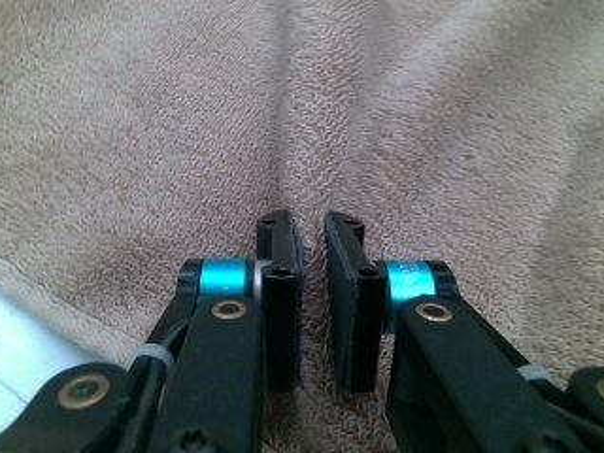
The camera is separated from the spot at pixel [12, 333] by 4 in.
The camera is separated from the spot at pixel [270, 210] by 4 in.
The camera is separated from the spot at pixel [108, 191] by 4 in.
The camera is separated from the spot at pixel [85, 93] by 5 in.
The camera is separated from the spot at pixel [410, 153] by 5 in.
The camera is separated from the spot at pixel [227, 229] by 4 in.
